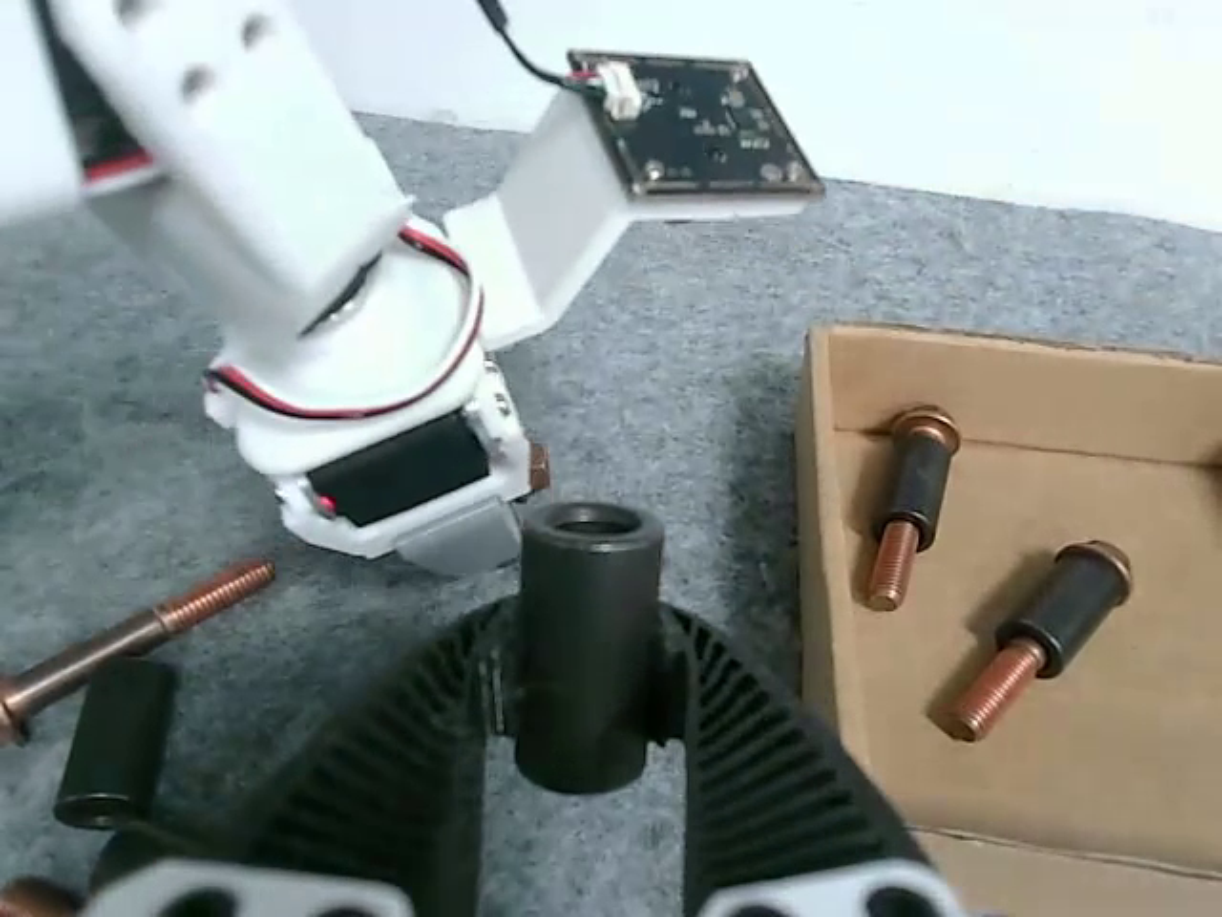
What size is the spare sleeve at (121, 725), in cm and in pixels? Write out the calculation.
Actual size ≈ 3.8 cm
Edge pixels: (98, 830), (137, 657)
Apparent size = √((137 - 98)² + (830 - 657)²) = 177 px
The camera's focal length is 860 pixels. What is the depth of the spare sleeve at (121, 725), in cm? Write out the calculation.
Depth = focal length × actual size / apparent size = 860 × 3.8 / 177 = 18.5 cm
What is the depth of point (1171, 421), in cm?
27.0
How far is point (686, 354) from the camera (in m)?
0.31
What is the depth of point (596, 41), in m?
0.39
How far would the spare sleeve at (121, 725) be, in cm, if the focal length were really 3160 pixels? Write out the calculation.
Depth = focal length × actual size / apparent size = 3160 × 3.8 / 177 = 67.8 cm
